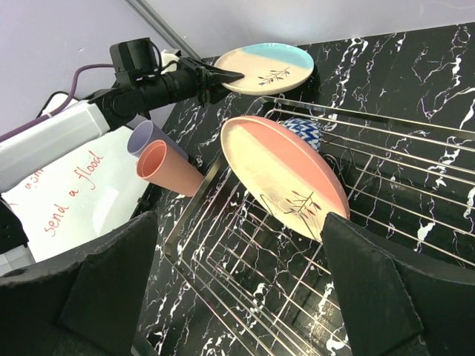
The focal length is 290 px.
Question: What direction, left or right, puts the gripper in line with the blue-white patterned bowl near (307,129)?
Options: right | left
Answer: right

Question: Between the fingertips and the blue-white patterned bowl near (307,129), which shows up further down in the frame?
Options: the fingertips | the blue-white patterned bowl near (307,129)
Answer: the fingertips

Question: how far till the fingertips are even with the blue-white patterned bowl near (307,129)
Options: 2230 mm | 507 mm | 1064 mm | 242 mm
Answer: 242 mm

